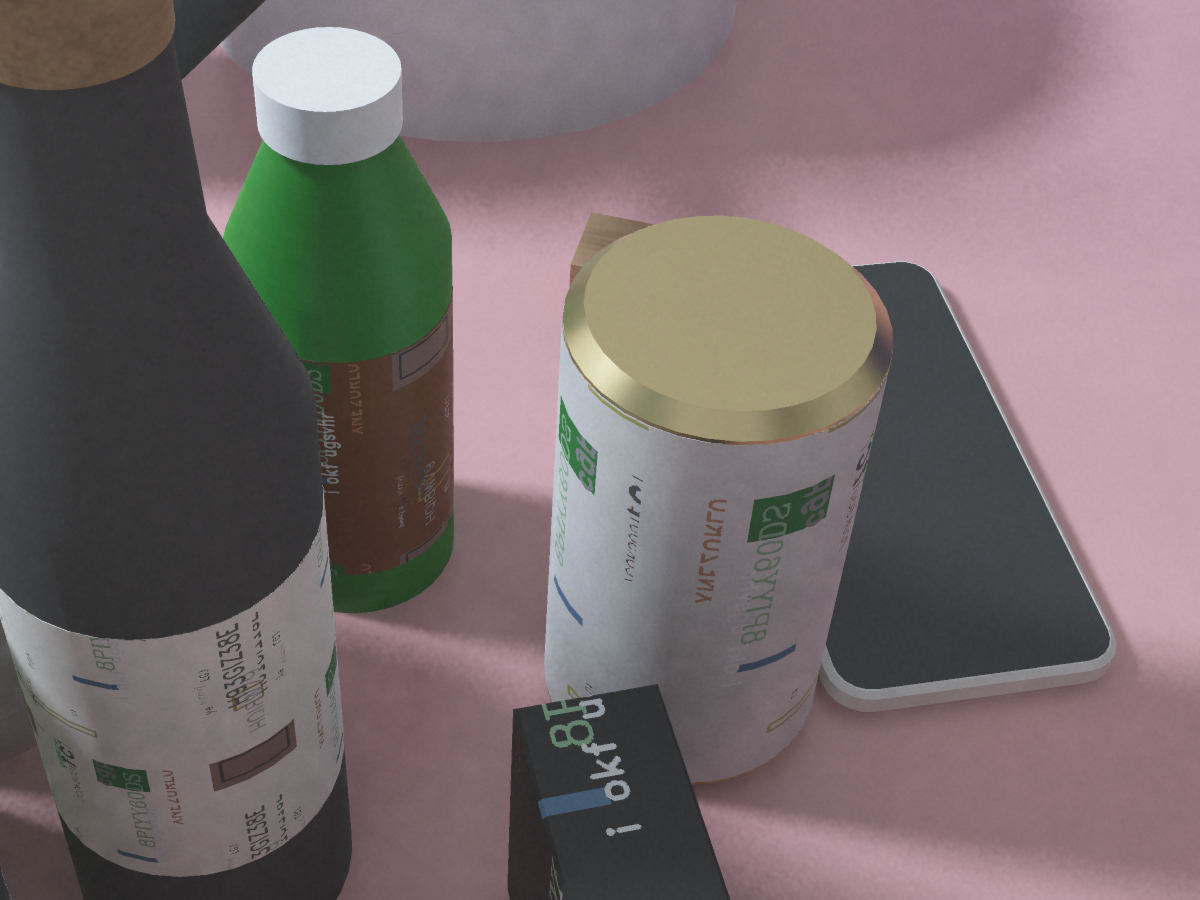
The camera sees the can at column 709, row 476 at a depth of 34.4 cm.
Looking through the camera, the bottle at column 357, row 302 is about 38.1 cm away.
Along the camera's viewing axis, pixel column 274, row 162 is 37.3 cm out.
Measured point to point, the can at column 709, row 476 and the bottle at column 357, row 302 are 8.9 cm apart.
